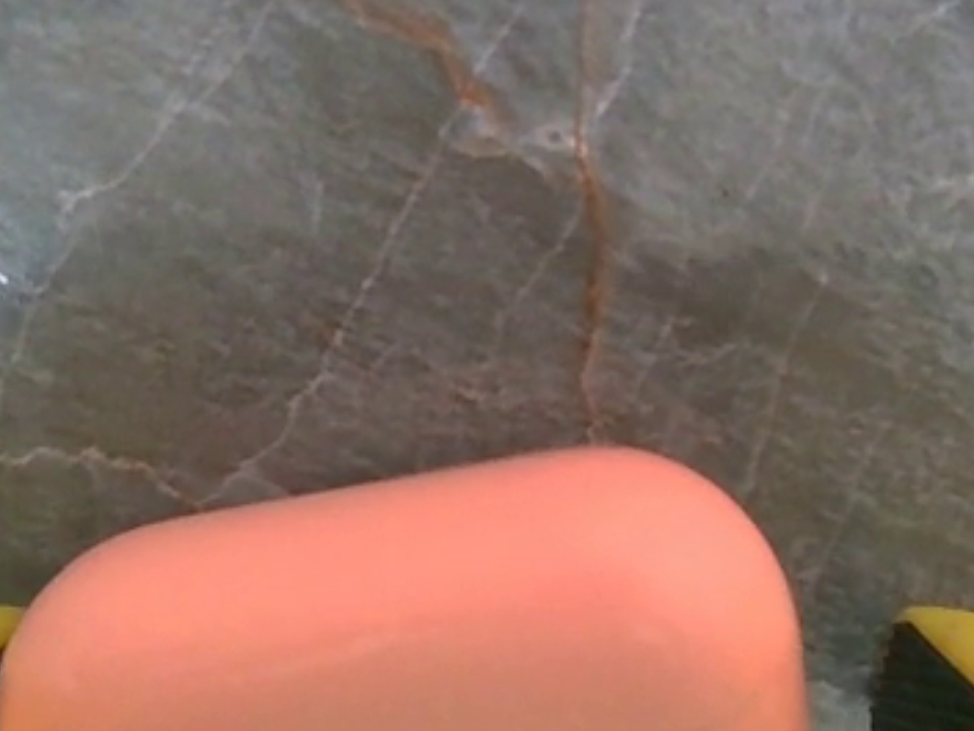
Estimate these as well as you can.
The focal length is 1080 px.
1. Q: how far are the fingertips from the salmon-pink charging case seen at (500, 688) in m? Leave out the unit.
0.023
